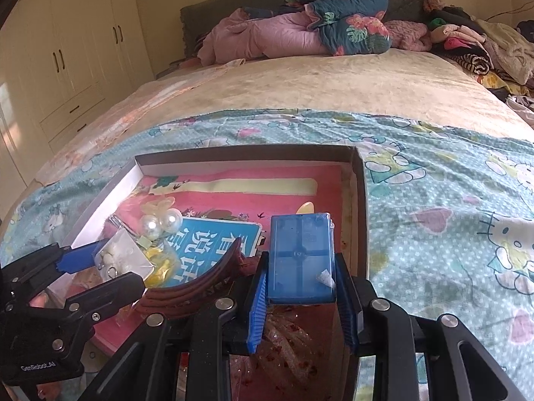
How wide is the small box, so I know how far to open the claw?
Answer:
The span of the small box from edge to edge is 2.9 cm.
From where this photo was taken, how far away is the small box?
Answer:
The camera is separated from the small box by 10.2 cm.
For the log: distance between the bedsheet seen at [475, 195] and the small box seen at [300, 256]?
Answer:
The small box lies at a distance from the bedsheet of about 20.9 cm.
